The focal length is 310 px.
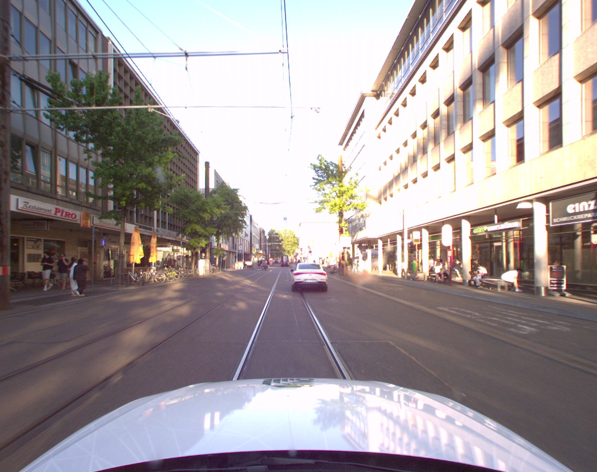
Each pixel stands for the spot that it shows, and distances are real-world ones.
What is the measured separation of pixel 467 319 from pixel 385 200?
24.1 m

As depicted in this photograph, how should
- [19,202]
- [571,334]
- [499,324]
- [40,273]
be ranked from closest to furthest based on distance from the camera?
[571,334], [499,324], [19,202], [40,273]

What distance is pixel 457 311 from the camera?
976 centimetres

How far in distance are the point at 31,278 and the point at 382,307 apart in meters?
16.6

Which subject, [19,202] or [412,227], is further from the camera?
[412,227]

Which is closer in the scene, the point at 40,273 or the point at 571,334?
the point at 571,334

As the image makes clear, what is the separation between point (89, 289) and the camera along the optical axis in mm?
14902

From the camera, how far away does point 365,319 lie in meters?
8.23

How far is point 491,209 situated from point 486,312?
329 inches

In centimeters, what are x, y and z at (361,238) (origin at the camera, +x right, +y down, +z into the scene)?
(706, 39, 3628)

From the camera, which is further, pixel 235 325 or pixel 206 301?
pixel 206 301

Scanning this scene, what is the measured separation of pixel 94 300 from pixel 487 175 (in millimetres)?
18497

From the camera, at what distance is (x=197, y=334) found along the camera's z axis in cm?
646

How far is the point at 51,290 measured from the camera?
1414cm

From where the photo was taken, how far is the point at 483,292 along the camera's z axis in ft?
43.8

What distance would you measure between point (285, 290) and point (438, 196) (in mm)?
12340

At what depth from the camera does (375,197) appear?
33.7 metres

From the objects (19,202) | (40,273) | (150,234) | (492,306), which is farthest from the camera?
(150,234)

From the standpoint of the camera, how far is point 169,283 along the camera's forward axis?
2083 centimetres

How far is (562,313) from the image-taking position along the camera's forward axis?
9.01 meters

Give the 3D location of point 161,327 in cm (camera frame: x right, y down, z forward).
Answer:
(-328, 216, 722)

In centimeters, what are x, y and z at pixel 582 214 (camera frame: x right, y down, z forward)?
(956, -67, 1122)

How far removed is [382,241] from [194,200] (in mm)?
23568
